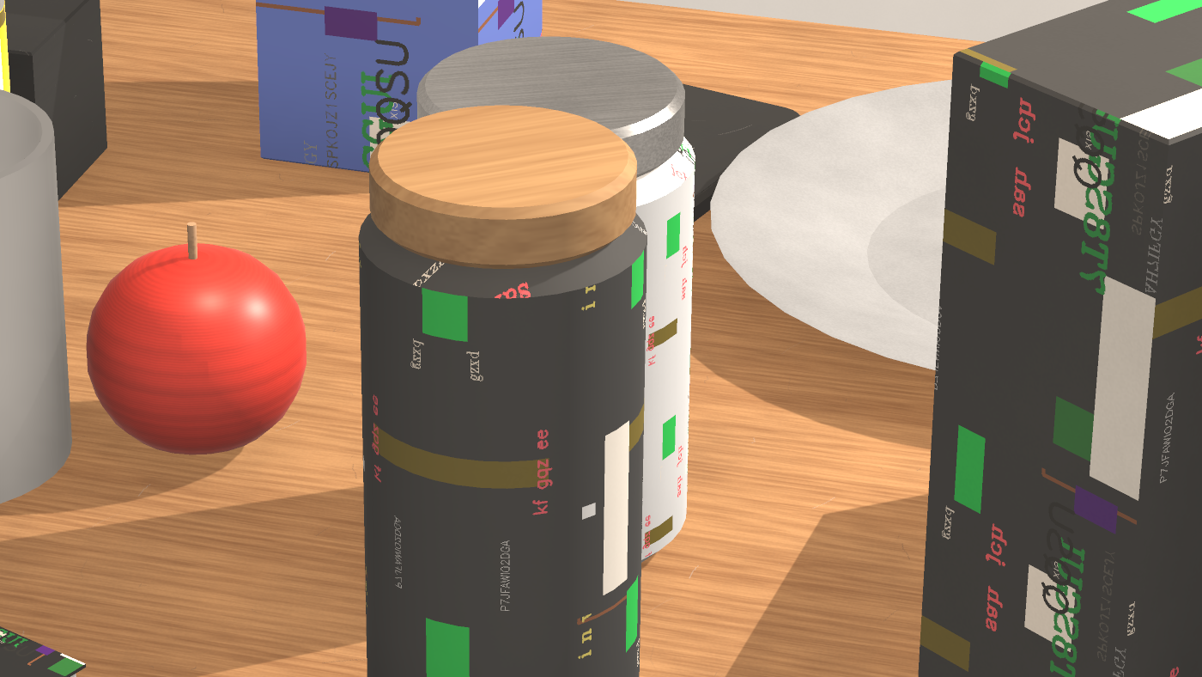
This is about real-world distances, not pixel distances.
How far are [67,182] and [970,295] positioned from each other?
48.9 cm

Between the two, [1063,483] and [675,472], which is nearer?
[1063,483]

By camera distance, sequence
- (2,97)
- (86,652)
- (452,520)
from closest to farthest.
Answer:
(452,520) → (86,652) → (2,97)

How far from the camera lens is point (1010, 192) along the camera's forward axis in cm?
76.9

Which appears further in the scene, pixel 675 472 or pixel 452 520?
pixel 675 472

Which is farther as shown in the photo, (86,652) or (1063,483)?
(86,652)

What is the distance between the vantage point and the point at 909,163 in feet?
3.991

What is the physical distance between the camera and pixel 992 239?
0.777 metres

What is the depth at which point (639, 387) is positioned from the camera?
2.892 ft

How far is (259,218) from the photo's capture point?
47.03 inches

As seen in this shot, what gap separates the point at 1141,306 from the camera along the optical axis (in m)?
0.750

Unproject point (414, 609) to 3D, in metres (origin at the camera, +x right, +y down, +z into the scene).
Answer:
(-0.044, 0.063, 0.889)

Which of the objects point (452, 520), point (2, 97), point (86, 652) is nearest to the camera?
point (452, 520)

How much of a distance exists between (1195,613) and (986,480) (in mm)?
51

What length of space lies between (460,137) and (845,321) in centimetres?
25.2

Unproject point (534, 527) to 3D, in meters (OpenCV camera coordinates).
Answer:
(-0.015, 0.043, 0.873)

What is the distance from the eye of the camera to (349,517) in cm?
102.6

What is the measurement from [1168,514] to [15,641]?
12.04 inches

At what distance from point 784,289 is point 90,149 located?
24.7 cm

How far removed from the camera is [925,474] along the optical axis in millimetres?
1051

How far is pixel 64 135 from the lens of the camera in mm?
1201

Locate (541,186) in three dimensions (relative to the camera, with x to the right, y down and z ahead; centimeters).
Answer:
(-1.3, -3.4, 85.1)

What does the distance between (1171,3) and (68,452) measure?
15.16 inches
